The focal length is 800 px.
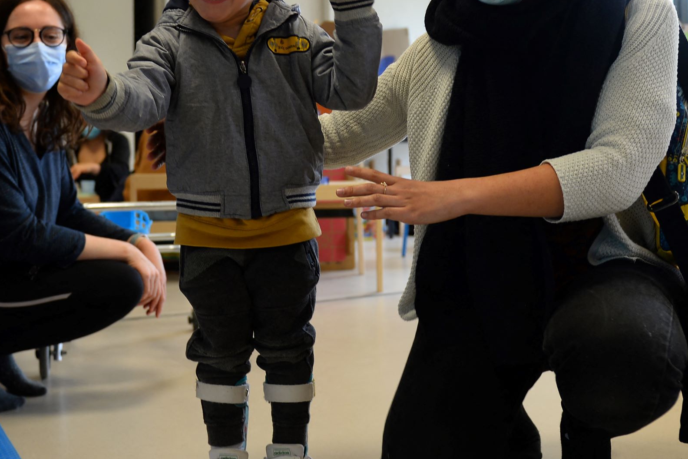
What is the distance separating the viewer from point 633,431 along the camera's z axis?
3.58ft

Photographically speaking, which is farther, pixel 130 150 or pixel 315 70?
pixel 130 150

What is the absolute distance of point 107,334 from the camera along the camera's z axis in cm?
291

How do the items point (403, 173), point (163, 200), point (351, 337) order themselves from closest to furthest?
point (351, 337) < point (163, 200) < point (403, 173)

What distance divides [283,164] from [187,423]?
0.80 metres

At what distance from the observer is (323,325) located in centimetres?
302

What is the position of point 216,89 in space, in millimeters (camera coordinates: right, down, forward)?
(-202, -222, 1257)

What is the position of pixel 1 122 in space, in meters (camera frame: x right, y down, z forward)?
(-0.80, -0.25, 1.83)

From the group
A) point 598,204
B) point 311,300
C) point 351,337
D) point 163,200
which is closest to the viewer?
point 598,204

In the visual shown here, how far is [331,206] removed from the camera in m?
3.49

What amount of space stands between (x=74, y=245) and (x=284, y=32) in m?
0.93

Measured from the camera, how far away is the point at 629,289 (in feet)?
3.65

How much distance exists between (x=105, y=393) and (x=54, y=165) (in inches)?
23.9

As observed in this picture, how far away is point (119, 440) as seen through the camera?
66.8 inches

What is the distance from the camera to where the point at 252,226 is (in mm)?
1259

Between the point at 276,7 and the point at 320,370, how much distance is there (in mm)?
1243

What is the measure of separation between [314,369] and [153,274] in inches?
21.2

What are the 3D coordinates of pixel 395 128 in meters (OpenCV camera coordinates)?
(0.09, -0.18, 1.45)

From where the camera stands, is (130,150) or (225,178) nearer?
(225,178)

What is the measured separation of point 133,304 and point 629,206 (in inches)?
52.2

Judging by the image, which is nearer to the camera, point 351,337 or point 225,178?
point 225,178

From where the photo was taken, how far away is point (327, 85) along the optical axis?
1.26m

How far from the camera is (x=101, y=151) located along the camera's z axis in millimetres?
4489
